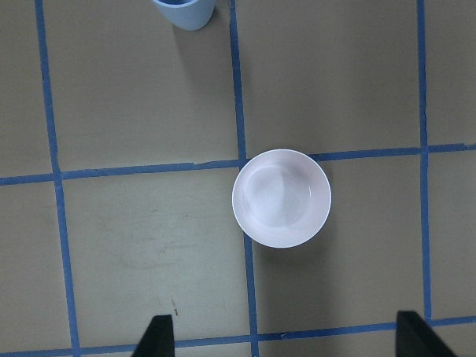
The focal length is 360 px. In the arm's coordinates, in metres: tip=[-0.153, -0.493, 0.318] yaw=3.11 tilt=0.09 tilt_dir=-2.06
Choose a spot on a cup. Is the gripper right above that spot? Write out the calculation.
Cup: at (190, 15)
Where the gripper would land: (256, 226)
Offset right in the image ≈ -0.069 m
Offset up in the image ≈ 0.241 m
Image right, in the arm's axes = (cos(yaw), sin(yaw)) = (cos(3.11), sin(3.11)) = (-1.000, 0.032)
Image up, in the arm's axes = (-sin(yaw), cos(yaw)) = (-0.032, -1.000)
Move = offset right · image right + offset up · image up = -0.069 · (-1.000, 0.032) + 0.241 · (-0.032, -1.000) = (0.061, -0.243) m
Goal = tip + move = (-0.153, -0.493) + (0.061, -0.243) = (-0.092, -0.736) m
Distance to move = √(0.061² + (-0.243)²) = 0.251 m
Lined up (within 0.02 m)? 0.251 ≥ 0.02, so no
